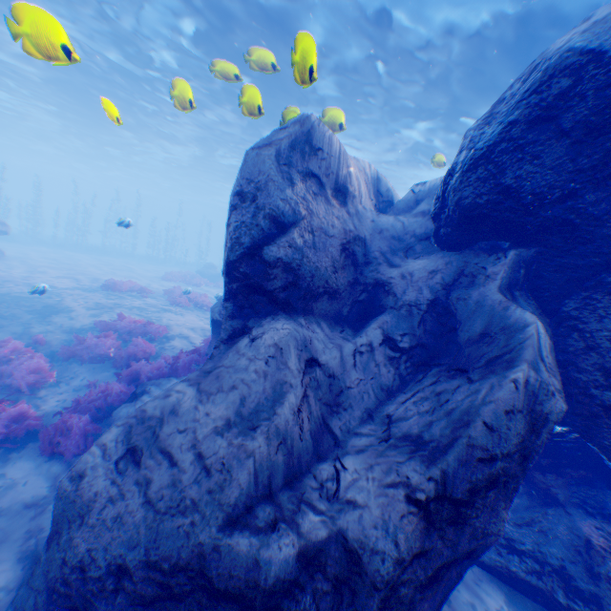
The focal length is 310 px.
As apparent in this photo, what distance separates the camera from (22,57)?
62.2 feet

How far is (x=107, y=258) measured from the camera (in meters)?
33.9

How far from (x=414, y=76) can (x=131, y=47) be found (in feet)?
46.6

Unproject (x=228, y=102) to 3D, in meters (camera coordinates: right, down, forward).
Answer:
(-4.89, -12.90, 19.42)

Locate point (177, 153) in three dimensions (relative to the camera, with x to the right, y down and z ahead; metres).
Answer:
(-14.07, -16.68, 33.47)

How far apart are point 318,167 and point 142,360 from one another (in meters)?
7.93

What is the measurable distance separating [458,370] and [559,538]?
11.7 feet

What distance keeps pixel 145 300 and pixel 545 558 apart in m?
18.2

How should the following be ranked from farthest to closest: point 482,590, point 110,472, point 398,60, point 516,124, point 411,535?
point 398,60 > point 482,590 > point 516,124 > point 110,472 > point 411,535

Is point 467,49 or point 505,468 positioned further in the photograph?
point 467,49

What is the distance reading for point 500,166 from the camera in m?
4.65

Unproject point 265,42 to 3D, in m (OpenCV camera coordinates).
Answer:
(-1.72, -11.41, 13.25)

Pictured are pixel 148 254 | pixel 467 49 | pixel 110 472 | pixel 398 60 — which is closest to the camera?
pixel 110 472

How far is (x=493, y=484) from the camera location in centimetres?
371

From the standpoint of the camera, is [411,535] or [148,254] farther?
[148,254]

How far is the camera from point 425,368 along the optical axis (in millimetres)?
5434

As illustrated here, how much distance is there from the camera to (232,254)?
5.48 meters

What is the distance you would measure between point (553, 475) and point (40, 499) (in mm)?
9427

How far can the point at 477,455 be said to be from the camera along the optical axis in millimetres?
3609

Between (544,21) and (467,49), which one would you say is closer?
(544,21)

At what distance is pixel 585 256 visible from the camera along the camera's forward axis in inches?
181

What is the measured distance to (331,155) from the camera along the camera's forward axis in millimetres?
6066

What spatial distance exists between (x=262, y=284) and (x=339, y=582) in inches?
163
